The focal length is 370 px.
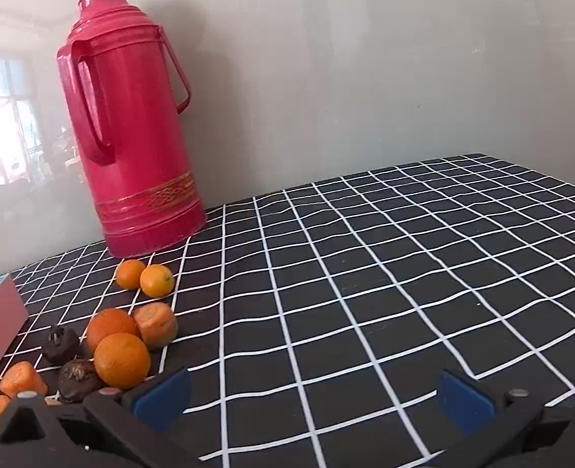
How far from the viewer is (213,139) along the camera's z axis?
1.858ft

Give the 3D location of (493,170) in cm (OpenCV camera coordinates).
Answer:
(30.9, -10.4, 50.9)

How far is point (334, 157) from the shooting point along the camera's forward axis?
60.3 centimetres

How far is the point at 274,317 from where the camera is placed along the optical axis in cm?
27.3

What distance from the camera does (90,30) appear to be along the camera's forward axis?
35.8 centimetres

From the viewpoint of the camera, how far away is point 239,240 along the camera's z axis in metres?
0.428

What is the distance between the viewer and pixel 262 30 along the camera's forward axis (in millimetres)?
523

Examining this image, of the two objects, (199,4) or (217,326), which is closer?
(217,326)

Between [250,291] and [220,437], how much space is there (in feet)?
0.496

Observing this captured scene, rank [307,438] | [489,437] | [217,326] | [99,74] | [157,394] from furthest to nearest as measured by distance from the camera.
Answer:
[99,74], [217,326], [307,438], [157,394], [489,437]

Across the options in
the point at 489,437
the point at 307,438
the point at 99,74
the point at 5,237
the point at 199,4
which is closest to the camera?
the point at 489,437

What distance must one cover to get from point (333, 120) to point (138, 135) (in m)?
0.306

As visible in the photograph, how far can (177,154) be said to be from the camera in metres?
0.460

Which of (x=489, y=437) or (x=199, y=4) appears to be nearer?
(x=489, y=437)

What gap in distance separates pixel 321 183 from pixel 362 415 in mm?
437

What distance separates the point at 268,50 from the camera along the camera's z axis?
535mm

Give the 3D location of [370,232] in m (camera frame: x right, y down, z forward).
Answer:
(0.084, -0.003, 0.381)

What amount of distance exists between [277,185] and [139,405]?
0.531 m

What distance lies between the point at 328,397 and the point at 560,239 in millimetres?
267

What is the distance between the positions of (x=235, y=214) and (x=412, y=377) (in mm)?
370

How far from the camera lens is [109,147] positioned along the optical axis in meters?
0.400

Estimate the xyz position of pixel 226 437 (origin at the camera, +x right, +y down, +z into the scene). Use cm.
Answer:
(-3.3, 10.4, 17.4)
